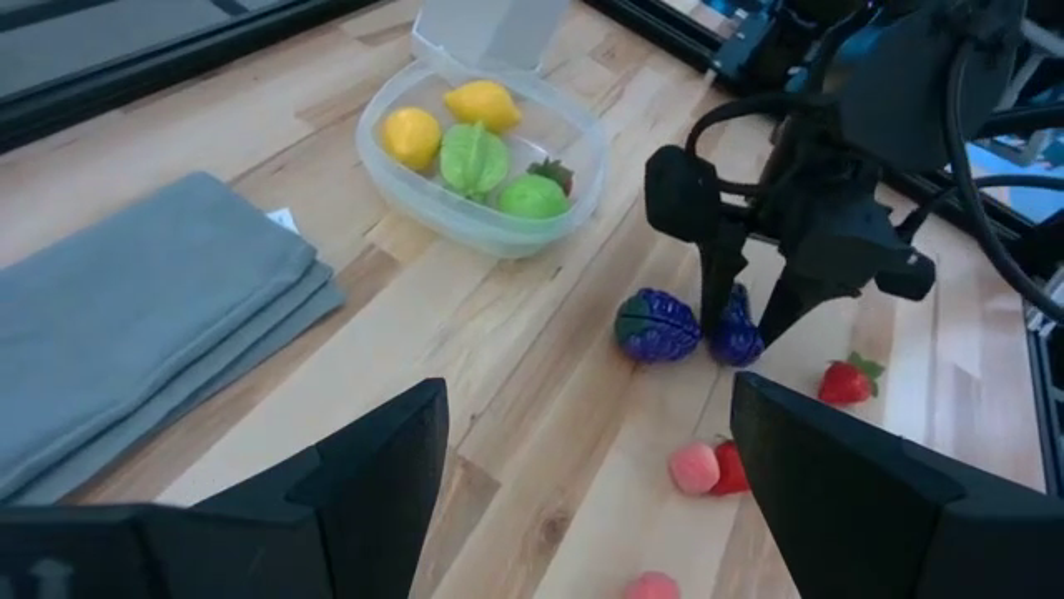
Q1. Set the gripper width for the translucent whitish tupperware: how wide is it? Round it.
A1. 17 cm

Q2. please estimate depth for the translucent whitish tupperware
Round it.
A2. 35 cm

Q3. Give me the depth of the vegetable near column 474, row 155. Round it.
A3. 38 cm

